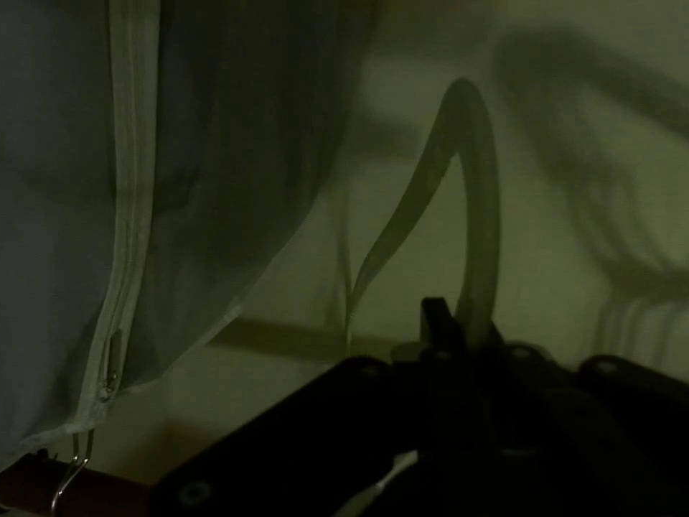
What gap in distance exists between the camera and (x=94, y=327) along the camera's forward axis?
10.49 inches

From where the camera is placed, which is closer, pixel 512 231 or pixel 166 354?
pixel 166 354

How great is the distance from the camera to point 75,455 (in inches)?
12.52

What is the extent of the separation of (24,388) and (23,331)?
0.096 feet

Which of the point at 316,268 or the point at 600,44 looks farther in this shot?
the point at 316,268

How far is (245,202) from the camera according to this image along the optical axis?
1.172 ft

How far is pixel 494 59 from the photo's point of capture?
0.413m

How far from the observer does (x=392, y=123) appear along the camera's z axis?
44.5cm

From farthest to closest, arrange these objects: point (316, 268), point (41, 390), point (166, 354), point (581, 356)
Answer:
point (316, 268), point (581, 356), point (166, 354), point (41, 390)

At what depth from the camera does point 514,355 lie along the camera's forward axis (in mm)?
125

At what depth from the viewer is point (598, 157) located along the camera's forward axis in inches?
15.97

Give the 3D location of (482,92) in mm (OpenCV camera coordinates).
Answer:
(111, -133, 420)

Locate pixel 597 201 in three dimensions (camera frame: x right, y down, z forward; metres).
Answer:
(0.201, -0.045, 0.412)

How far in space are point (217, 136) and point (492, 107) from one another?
0.747ft

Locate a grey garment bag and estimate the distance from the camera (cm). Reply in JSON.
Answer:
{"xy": [41, 216], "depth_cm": 22.6}

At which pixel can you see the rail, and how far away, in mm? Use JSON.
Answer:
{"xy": [80, 492], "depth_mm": 318}

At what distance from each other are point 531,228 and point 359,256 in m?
0.151

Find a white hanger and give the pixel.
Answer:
[482,216]

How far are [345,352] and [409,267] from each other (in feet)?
0.345

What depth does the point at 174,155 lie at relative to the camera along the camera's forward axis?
0.933ft
